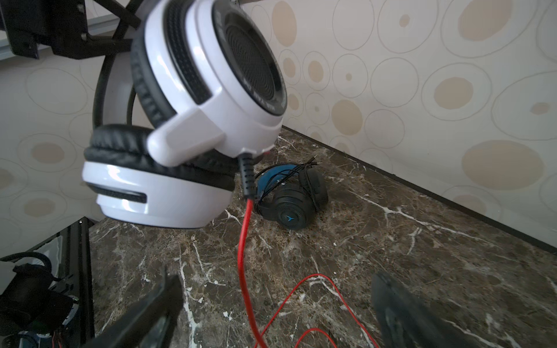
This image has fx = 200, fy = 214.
To pan the camera from the black headphones at (300, 198) toward the white headphones at (209, 83), which way should it turn, right or left? Left
Which side of the black headphones at (300, 198), right or left as the camera sees it, would you poke so that it slides farther from the white headphones at (209, 83)? Left
If you cropped rows off the bottom of the photo one at a time, which of the black headphones at (300, 198) or the white headphones at (209, 83) would disappear first? The black headphones
Does the white headphones at (209, 83) fail to be nearer the camera than the black headphones at (300, 198)? No
Does the black headphones at (300, 198) miss out on being the less distant of it and the white headphones at (209, 83) from the lens? Yes
